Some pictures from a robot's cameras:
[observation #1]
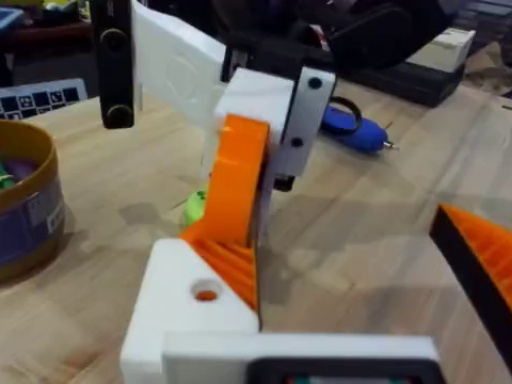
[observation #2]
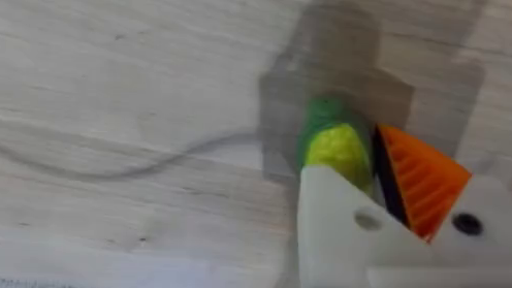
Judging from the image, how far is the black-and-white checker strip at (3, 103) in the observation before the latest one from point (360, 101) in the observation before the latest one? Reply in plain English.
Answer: Estimated: 129.0cm.
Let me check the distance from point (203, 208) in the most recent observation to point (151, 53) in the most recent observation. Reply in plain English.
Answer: Around 9.3cm, point to point.
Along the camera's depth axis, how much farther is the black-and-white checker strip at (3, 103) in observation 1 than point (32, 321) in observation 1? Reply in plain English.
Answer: Depth difference is 108.0cm.
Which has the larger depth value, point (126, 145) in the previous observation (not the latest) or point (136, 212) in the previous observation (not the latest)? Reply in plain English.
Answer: I'd go with point (126, 145) in the previous observation (not the latest).
